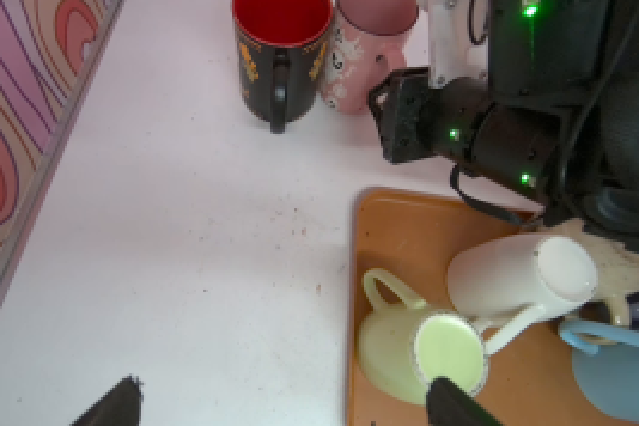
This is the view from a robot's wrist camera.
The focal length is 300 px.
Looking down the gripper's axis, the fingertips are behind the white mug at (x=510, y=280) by 0.149 metres.
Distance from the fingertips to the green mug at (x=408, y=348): 0.155 metres.
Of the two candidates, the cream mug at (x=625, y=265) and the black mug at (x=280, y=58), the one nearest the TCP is the black mug.
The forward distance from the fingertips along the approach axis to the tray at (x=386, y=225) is 0.253 metres.
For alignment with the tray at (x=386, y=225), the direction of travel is right.
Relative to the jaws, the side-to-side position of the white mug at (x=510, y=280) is 0.198 metres to the right.
